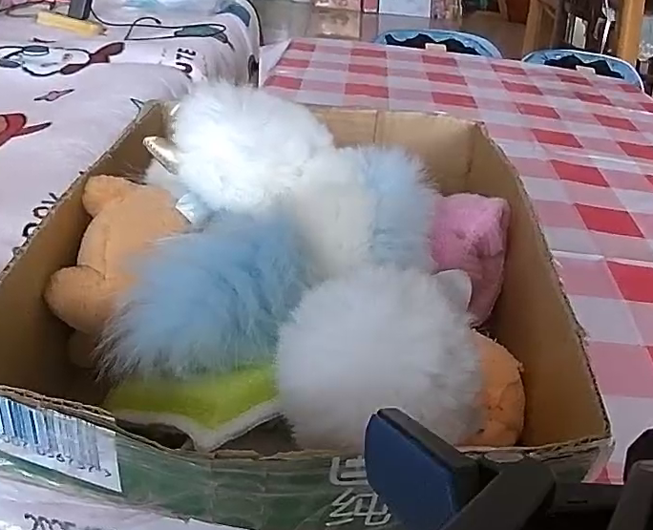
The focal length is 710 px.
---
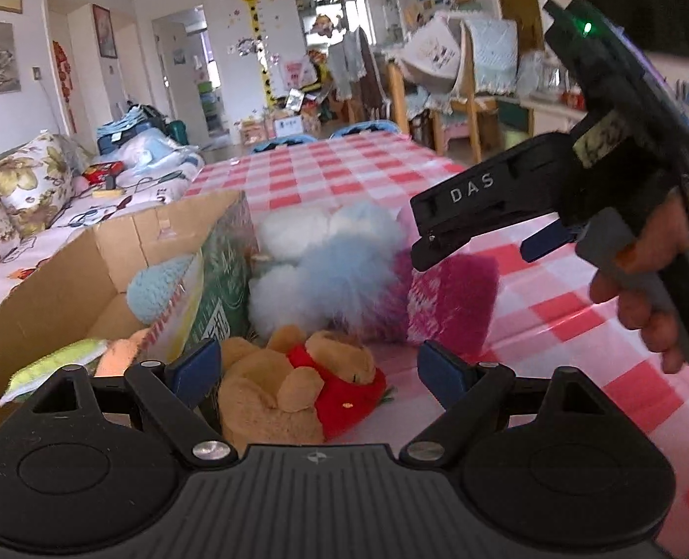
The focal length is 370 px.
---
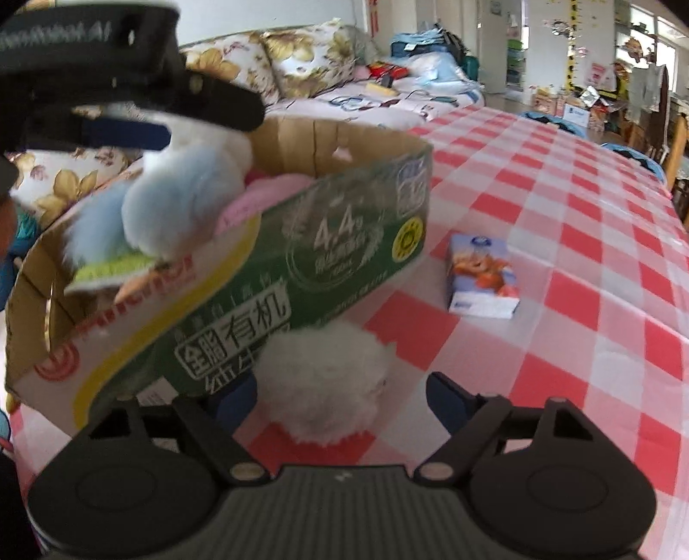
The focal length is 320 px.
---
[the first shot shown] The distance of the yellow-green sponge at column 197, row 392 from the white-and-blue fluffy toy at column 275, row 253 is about 2.2 inches.
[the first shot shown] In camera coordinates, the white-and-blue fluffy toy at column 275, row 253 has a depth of 9.8 inches.
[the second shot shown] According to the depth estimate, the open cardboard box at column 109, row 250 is 13.9 inches from the camera.
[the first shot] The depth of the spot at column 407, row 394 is 7.9 inches.
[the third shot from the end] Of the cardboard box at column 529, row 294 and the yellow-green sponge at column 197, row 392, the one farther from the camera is the cardboard box.
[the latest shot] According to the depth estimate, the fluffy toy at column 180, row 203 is 6.0 inches from the camera.
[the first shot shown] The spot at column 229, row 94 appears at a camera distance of 11.7 inches.
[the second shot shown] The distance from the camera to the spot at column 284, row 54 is 142.4 inches.
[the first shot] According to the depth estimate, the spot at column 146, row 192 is 12.1 inches from the camera.
